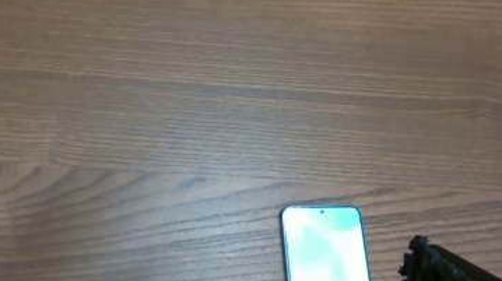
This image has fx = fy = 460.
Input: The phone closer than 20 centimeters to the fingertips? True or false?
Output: false
